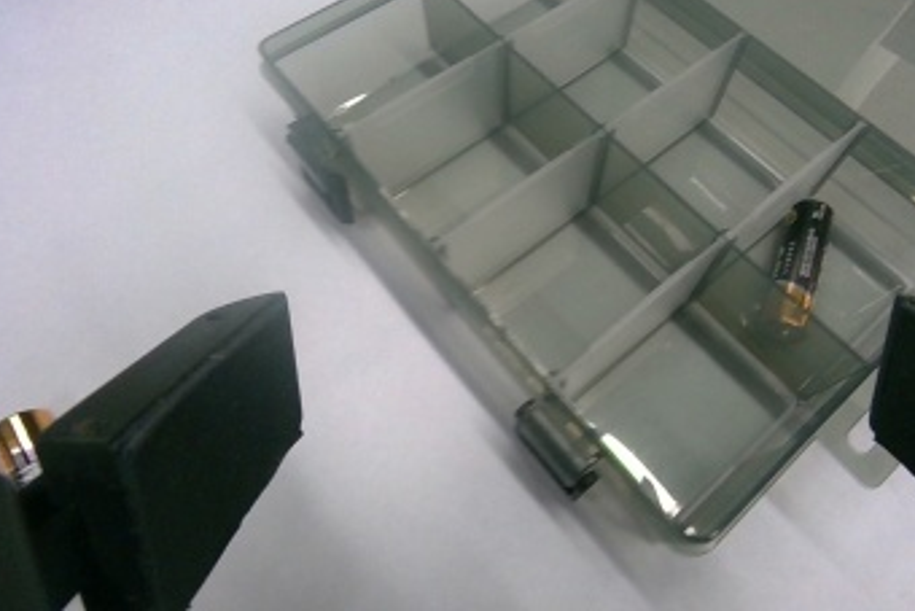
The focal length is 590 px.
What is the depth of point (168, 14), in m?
0.250
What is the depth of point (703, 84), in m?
0.199
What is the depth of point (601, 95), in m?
0.234
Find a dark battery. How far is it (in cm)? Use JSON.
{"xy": [797, 259], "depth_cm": 19.0}
